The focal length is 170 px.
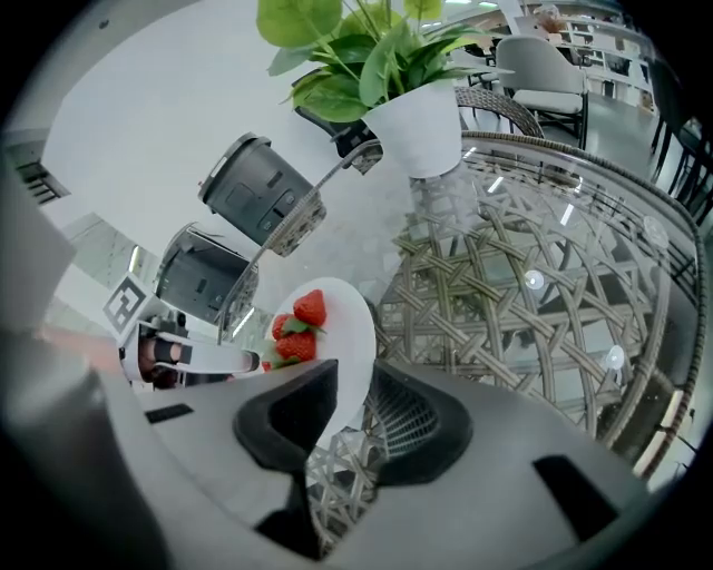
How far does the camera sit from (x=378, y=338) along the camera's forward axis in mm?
139

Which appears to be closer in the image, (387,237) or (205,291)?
(387,237)

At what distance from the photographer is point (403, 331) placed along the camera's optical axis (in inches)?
5.07

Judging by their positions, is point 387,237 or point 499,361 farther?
point 387,237

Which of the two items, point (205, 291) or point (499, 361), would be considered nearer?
point (499, 361)

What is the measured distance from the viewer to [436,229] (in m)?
0.151

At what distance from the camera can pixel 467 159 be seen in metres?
0.161

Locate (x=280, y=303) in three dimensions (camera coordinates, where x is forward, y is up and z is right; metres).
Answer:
(0.257, -0.035, -0.123)

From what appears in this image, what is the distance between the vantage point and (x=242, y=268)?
48.70 inches

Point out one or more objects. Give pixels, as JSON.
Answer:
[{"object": "plate", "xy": [344, 345]}]

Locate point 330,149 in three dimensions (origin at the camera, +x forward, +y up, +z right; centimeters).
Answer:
(131.4, 122.7, -24.2)

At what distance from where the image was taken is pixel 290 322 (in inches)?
5.69

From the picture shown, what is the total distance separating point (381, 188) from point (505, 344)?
24.5 cm

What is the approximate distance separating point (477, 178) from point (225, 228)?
1858 millimetres

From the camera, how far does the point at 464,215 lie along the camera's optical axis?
13.8cm

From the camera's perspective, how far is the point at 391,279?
0.517 feet

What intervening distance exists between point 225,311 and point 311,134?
1593 mm

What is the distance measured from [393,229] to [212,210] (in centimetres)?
128.4
